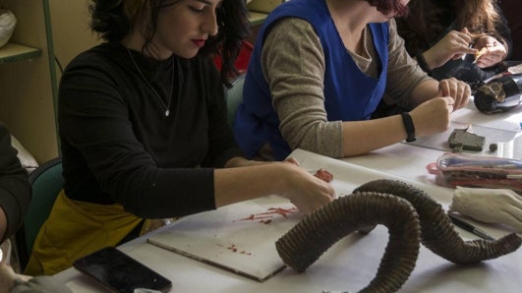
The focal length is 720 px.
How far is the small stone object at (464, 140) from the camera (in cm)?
159.0
